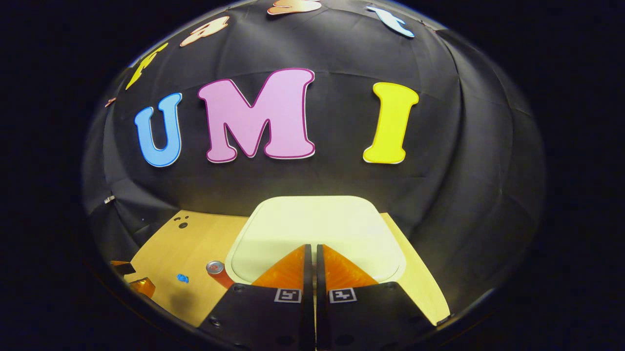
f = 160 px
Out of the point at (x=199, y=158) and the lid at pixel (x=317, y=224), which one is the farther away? point at (x=199, y=158)
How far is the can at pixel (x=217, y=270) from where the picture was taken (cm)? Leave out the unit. 27.0
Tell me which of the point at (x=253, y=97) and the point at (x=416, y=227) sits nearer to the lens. point at (x=253, y=97)
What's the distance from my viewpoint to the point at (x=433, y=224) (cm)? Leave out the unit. 52.0
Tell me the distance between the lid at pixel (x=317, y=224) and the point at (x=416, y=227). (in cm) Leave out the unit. 68.2
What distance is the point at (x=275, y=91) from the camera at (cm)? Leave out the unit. 34.2
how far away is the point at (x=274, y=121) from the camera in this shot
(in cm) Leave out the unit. 38.9
